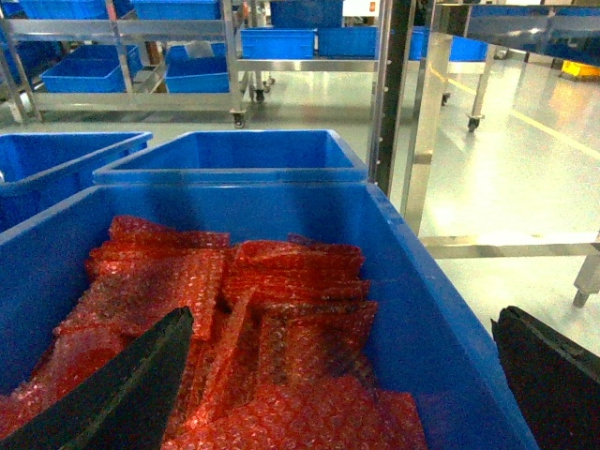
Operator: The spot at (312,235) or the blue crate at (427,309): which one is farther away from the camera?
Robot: That would be the spot at (312,235).
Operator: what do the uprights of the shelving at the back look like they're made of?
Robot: they look like they're made of metal.
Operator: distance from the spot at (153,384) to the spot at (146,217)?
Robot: It comes to 42.3cm.
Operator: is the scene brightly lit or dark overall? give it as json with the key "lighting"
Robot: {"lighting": "brightly lit"}
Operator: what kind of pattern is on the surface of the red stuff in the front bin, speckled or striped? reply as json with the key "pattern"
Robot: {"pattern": "speckled"}
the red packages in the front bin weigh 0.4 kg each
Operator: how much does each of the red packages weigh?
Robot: 0.4 kg each
